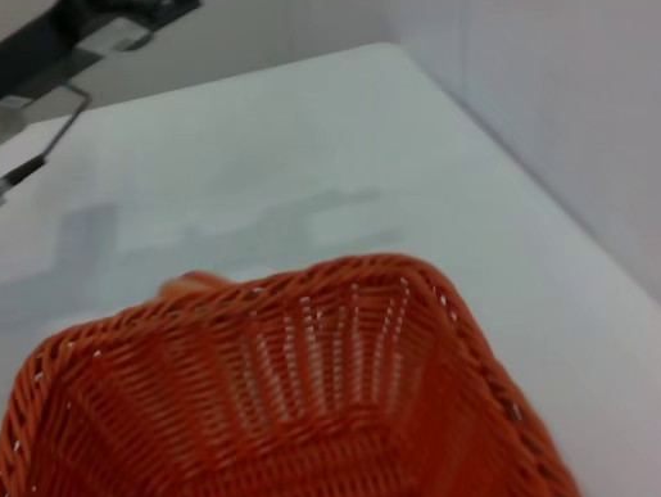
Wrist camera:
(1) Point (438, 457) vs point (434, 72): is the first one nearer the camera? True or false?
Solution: True
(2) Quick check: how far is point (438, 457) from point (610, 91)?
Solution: 22.2cm
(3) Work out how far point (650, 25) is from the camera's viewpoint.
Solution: 37.7cm
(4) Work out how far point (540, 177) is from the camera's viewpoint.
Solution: 54.9cm
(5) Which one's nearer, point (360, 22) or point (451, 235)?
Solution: Point (451, 235)
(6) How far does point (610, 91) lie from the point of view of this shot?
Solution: 43.0cm
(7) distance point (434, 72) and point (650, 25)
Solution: 33.9cm
